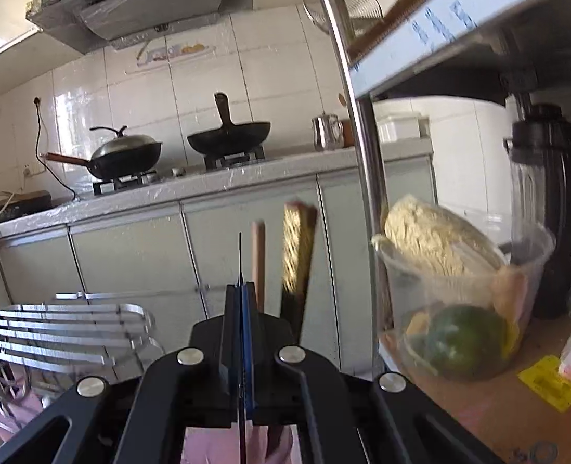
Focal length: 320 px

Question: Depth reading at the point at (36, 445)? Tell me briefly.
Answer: Roughly 0.041m.

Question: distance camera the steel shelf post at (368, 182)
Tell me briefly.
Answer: 0.439m.

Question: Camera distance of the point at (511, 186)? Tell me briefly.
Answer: The camera is 0.419m from the point at (511, 186).

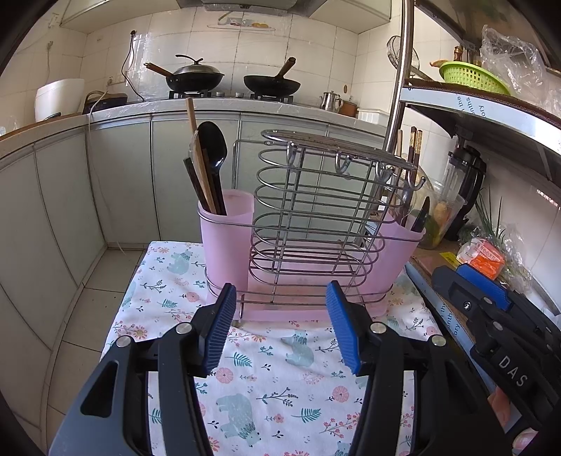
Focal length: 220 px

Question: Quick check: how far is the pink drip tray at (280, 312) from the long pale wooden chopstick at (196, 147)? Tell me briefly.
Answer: Estimated: 0.221m.

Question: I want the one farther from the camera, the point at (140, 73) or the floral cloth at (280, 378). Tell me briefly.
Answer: Probably the point at (140, 73).

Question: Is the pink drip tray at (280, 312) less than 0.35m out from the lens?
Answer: yes

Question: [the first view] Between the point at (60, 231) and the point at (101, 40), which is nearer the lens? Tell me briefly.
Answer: the point at (60, 231)

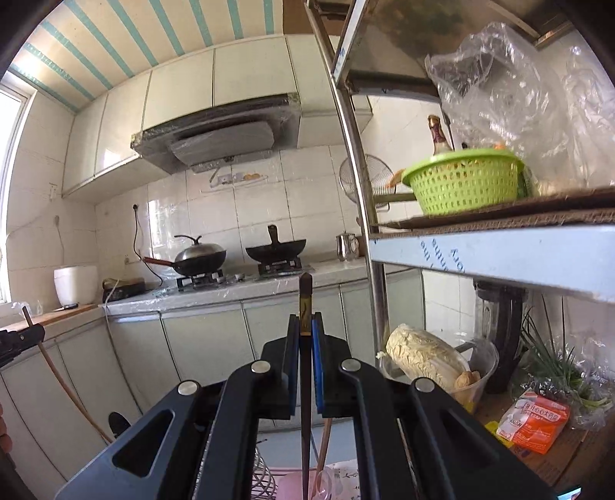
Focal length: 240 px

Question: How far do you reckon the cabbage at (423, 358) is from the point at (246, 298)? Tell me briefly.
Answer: They're about 0.688m apart.

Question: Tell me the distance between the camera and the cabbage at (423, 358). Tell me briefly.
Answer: It's about 0.382m away.

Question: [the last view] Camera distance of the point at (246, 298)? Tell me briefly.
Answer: I'd say 0.898m.

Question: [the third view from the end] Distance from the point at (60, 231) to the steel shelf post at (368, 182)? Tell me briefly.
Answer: About 0.926m, straight-line.

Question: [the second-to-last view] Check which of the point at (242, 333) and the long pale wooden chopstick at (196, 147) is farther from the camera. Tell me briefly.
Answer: The point at (242, 333), by depth.

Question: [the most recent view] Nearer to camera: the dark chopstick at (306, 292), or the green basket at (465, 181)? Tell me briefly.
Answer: The dark chopstick is closer to the camera.

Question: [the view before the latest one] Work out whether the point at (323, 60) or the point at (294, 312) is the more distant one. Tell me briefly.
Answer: The farther one is the point at (323, 60).

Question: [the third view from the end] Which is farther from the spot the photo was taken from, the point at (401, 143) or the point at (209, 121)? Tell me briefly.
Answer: The more distant is the point at (209, 121).

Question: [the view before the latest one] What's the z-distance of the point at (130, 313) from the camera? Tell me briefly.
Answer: Close to 0.238m.

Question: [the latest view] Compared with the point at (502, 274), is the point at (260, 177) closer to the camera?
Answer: no

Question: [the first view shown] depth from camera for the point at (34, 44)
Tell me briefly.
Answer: Maybe 0.878m.

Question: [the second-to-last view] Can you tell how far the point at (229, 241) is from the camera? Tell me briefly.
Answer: It's roughly 0.213m from the lens.

